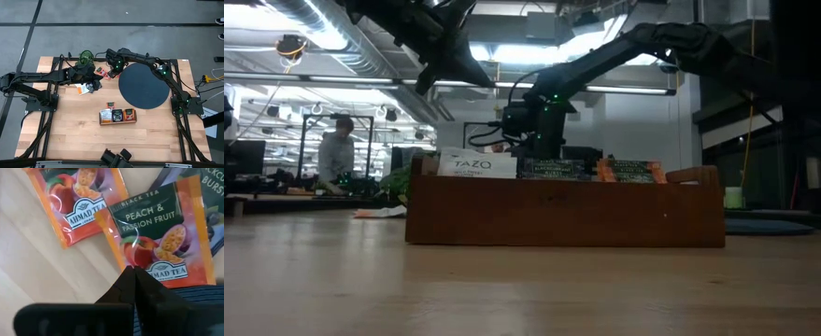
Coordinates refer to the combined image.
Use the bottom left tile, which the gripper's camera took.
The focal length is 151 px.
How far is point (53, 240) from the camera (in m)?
0.13
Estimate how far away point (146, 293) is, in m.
0.07
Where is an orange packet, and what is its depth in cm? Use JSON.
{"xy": [167, 273], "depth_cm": 11.1}
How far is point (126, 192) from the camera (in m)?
0.10
